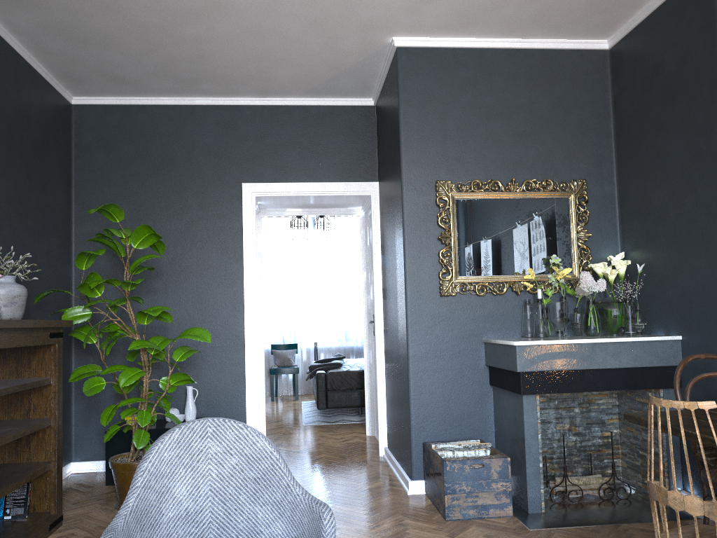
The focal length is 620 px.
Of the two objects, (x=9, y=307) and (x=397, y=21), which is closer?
(x=9, y=307)

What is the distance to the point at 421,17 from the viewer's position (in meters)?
3.89

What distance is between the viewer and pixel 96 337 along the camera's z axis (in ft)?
13.6

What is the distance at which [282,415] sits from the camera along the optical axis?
755cm

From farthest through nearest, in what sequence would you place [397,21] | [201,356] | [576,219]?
[201,356] → [576,219] → [397,21]

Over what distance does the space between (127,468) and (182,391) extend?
50.7 inches

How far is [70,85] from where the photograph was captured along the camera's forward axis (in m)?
4.80

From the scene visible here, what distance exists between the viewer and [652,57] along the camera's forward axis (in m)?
3.81

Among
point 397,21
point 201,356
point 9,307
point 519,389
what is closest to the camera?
point 9,307

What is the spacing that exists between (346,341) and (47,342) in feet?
21.2

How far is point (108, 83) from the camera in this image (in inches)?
188

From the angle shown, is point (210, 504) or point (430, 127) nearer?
point (210, 504)

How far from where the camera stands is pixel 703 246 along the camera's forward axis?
11.1ft

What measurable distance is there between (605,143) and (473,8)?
132 cm

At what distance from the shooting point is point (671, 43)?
3620mm

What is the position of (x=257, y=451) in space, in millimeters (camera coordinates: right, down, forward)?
(-325, 554, 1995)

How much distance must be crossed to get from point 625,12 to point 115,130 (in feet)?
12.8

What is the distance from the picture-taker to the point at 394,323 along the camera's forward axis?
4562 mm

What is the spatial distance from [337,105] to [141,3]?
198 cm

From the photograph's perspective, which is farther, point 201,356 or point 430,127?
point 201,356

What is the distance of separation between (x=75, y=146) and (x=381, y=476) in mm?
3556

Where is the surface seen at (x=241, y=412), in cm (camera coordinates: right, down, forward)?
(-94, 108, 503)

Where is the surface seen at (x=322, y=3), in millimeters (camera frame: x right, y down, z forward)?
(-214, -1635, 3692)
